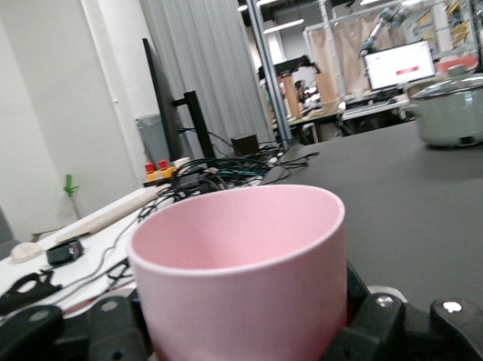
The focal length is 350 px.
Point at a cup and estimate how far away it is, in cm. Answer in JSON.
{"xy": [228, 287], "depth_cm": 8.7}
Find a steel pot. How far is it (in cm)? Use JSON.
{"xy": [467, 110], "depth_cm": 81.8}
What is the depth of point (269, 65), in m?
1.533
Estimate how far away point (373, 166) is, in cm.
90.3
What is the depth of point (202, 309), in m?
0.088
